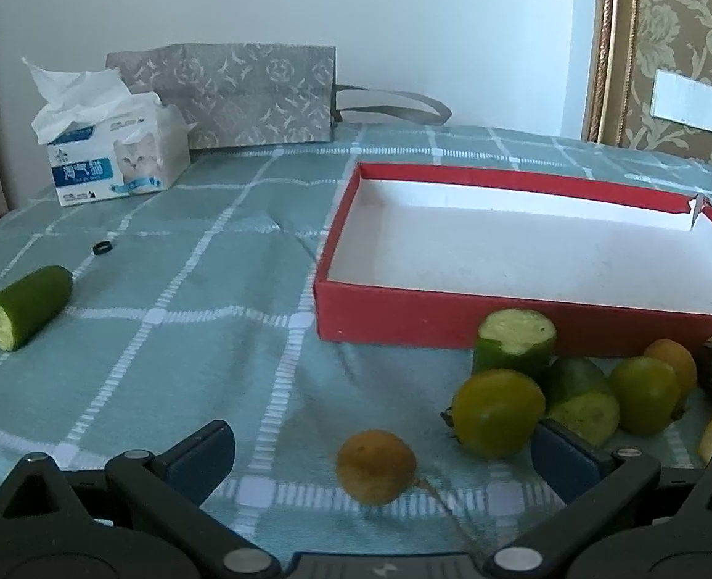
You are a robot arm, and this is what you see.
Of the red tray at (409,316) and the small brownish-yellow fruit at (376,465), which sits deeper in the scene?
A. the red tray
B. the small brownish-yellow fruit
A. the red tray
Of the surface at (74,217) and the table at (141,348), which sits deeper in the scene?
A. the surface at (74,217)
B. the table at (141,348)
A. the surface at (74,217)
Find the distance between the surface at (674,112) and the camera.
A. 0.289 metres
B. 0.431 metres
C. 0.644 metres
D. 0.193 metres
C. 0.644 metres
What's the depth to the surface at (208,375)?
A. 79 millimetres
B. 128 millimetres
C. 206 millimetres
C. 206 millimetres
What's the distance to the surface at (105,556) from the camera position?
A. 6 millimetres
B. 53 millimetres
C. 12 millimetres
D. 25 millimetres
B. 53 millimetres
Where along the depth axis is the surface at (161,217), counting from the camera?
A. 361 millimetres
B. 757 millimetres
A. 361 millimetres
